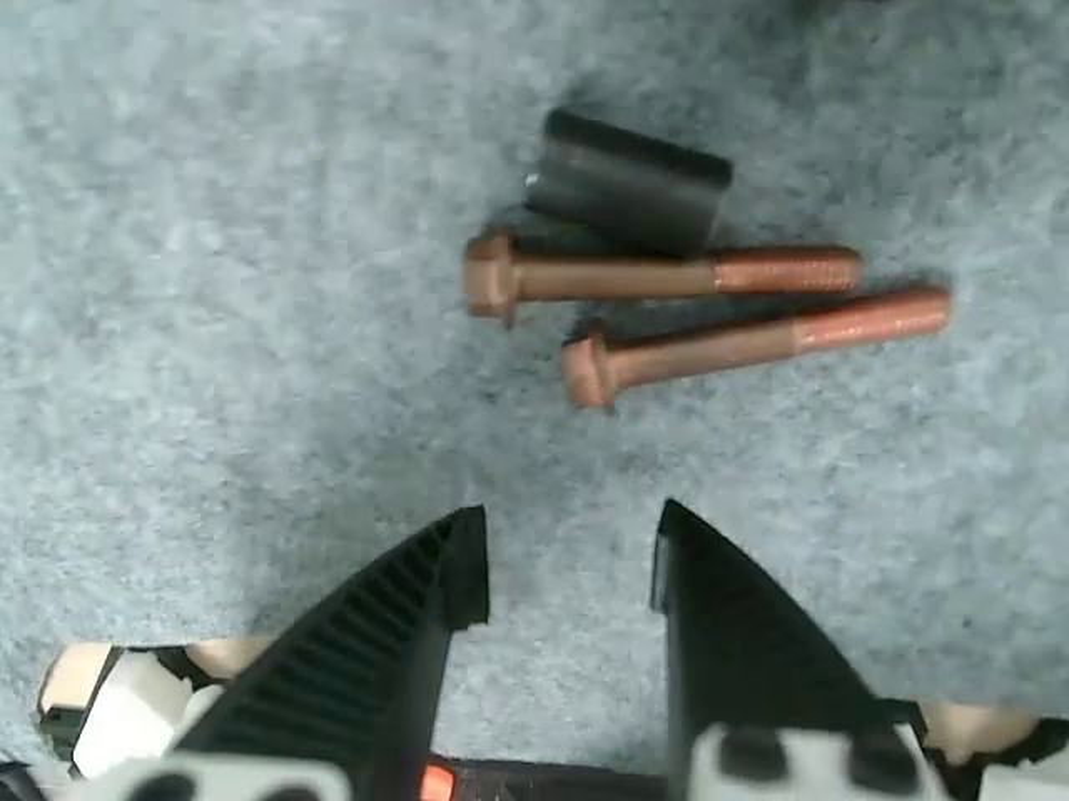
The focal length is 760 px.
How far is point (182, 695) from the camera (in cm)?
22.5
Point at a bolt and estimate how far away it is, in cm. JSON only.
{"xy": [660, 276], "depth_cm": 13.0}
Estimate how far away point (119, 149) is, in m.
0.142
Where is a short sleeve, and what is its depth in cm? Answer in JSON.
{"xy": [627, 182], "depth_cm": 12.1}
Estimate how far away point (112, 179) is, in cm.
14.6
